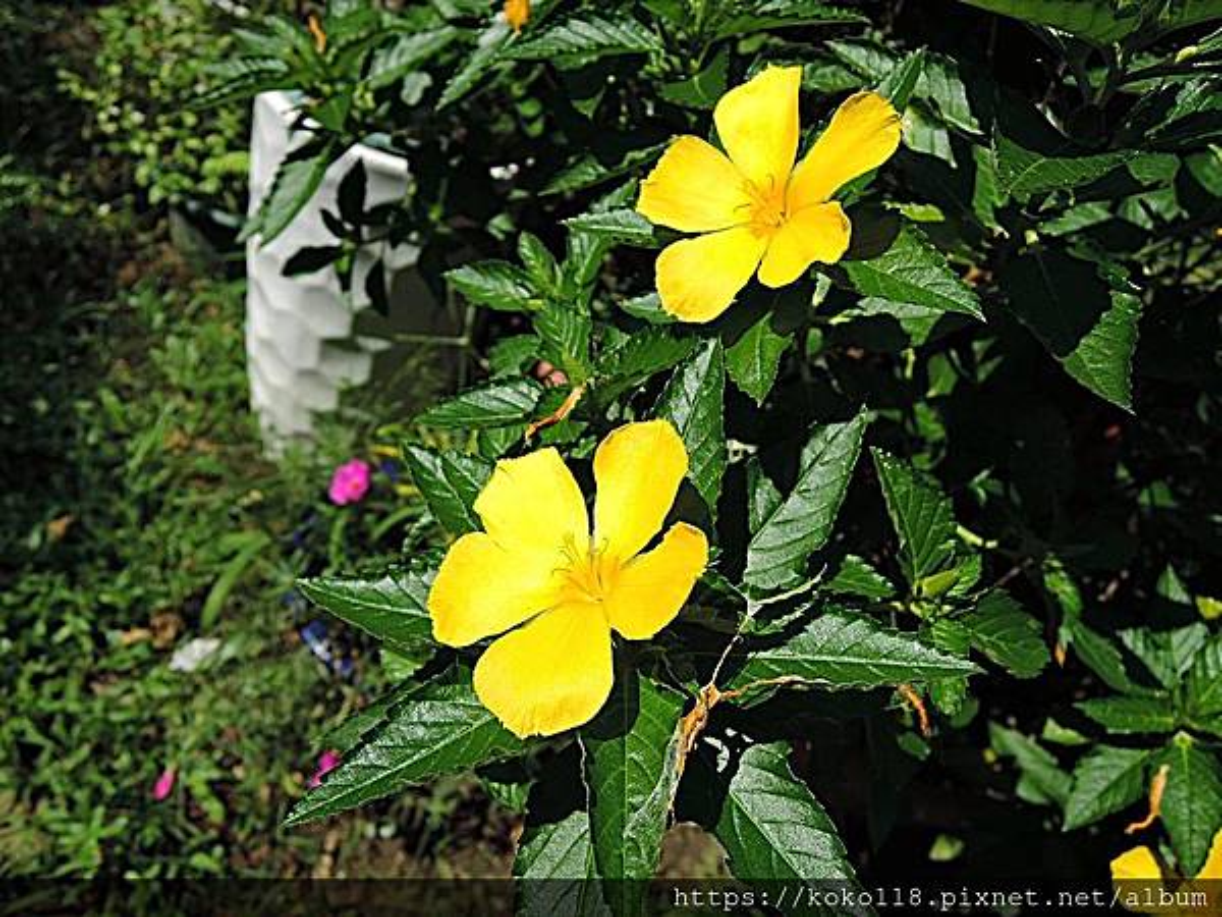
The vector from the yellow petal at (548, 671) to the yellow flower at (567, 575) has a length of 2.2 centimeters.
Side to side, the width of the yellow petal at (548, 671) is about 2.5 centimeters.
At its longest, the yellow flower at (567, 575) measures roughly 6.0 centimeters.
